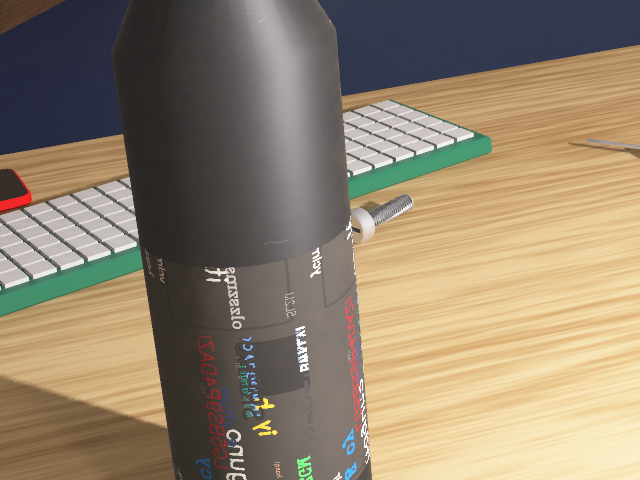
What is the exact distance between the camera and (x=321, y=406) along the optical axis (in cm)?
55.7

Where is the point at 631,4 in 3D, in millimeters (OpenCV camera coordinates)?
(952, -720, 4150)

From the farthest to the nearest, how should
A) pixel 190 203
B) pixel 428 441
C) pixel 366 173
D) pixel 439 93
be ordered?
1. pixel 439 93
2. pixel 366 173
3. pixel 428 441
4. pixel 190 203

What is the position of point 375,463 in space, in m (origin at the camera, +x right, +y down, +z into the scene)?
(0.027, 0.110, 0.667)

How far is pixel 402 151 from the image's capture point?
3.300 feet

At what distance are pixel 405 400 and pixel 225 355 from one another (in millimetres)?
202

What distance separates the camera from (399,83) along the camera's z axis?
363.7 cm

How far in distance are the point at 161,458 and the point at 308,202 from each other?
22.1cm

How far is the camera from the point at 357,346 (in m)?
0.573

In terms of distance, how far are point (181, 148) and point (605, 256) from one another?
0.423 meters

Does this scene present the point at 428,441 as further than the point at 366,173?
No

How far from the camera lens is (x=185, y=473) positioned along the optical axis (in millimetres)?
582

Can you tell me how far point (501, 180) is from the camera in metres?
0.983

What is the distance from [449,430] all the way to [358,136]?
15.64 inches

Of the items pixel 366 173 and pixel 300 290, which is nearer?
pixel 300 290

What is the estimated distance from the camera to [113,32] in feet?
14.293

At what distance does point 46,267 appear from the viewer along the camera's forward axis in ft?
2.855

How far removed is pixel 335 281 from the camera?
0.545 meters

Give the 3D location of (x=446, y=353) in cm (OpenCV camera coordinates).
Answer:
(7.1, 6.4, 76.1)

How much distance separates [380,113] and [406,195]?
173 mm

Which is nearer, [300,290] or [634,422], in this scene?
[300,290]

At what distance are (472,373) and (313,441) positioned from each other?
0.197m

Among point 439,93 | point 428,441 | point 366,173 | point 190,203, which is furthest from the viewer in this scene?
point 439,93
